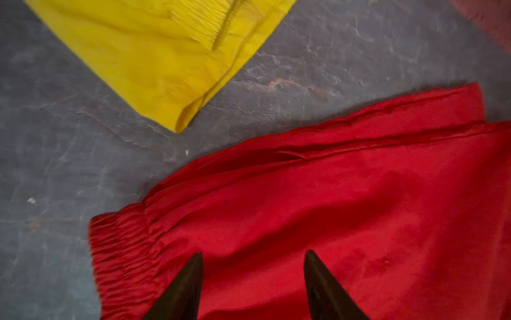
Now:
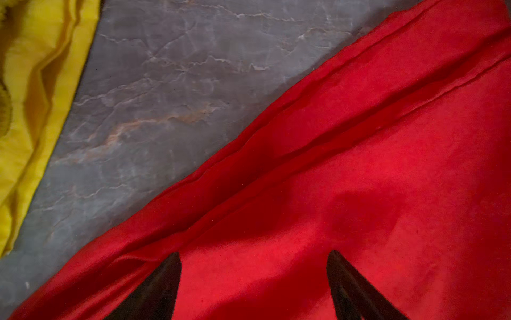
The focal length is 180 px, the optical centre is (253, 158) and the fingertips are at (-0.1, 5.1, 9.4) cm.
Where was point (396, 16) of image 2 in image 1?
[438, 90]
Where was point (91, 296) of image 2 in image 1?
[250, 167]
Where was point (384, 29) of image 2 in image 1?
[431, 93]
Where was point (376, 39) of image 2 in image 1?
[426, 96]
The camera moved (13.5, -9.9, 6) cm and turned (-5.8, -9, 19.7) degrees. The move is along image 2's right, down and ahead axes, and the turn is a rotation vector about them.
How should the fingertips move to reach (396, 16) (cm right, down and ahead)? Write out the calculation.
In image 1: (438, 90)
Lens distortion: small
Corrected for the turn = (438, 90) rotated by (5.8, 9, -19.7) degrees = (475, -30)
Disparity in x = 475 − 396 = 79 px
Pixels from centre = 475 − 253 = 222 px
Depth = (focal length × move right − pixels from centre × move ahead) / disparity = (180 × 13.5 − 222 × 6) / 79 = (2430 − 1332) / 79 = 1098 / 79 = 13.9 cm
Right of the camera ≈ 11.1 cm
Down from the camera ≈ -10.3 cm
From the fingertips = (right, down, depth) − fingertips = (11.1, -10.3, 13.9) − (-0.1, 5.1, 9.4) = (11.2, -15.4, 4.5) cm
If I closed now, would that point be between the fingertips? no
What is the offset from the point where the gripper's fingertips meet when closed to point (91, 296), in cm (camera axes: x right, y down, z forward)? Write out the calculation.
In image 1: (250, 167)
Lens distortion: small
Corrected for the turn = (250, 167) rotated by (5.8, 9, -19.7) degrees = (278, 145)
Disparity in x = 278 − 91 = 187 px
Pixels from centre = 278 − 253 = 25 px
Depth = (focal length × move right − pixels from centre × move ahead) / disparity = (180 × 13.5 − 25 × 6) / 187 = (2430 − 150) / 187 = 2280 / 187 = 12.2 cm
Right of the camera ≈ -11.1 cm
Down from the camera ≈ 8.8 cm
From the fingertips = (right, down, depth) − fingertips = (-11.1, 8.8, 12.2) − (-0.1, 5.1, 9.4) = (-11.0, 3.7, 2.8) cm
If I closed now, would that point be between the fingertips? no
